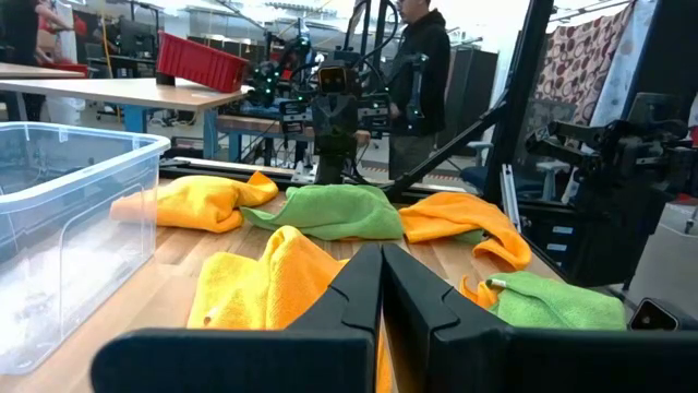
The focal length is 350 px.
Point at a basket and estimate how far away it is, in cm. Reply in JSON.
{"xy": [192, 61], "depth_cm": 188.4}
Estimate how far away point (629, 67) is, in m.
2.314
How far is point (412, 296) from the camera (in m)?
0.071
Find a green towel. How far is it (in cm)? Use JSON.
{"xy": [343, 211], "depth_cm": 56.8}
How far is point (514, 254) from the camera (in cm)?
53.3
